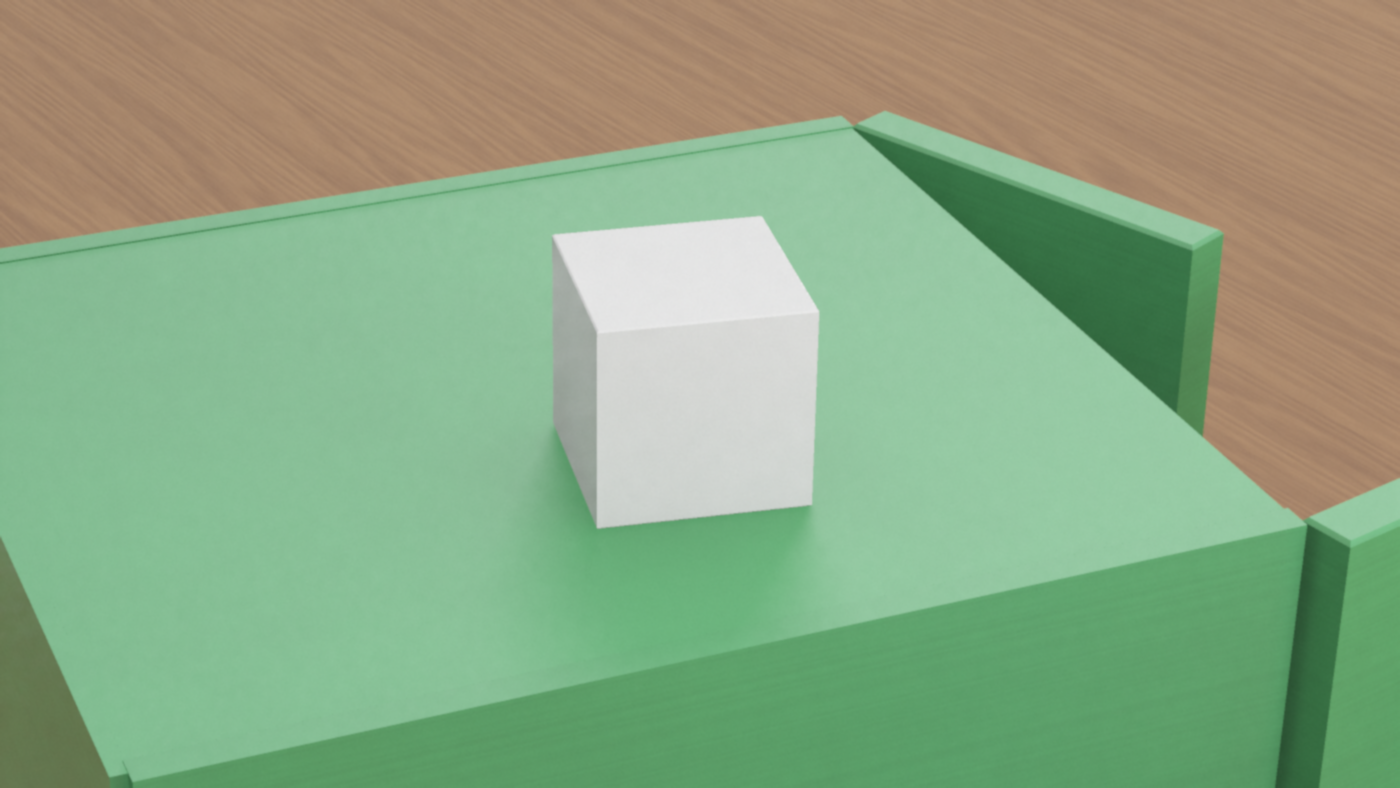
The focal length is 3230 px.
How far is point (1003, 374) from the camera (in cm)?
75.0
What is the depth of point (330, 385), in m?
0.740
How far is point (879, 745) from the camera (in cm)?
67.1
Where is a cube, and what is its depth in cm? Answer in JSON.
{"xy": [683, 371], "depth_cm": 67.2}
